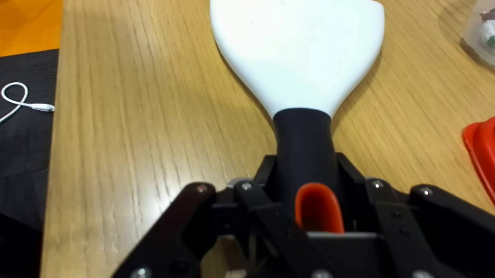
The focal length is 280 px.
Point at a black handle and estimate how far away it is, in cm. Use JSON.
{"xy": [306, 157], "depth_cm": 14.5}
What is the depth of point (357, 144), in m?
0.193
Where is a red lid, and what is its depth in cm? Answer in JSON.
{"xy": [478, 132], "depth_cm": 19.5}
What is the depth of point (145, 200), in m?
0.161
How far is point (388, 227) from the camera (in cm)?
8.8
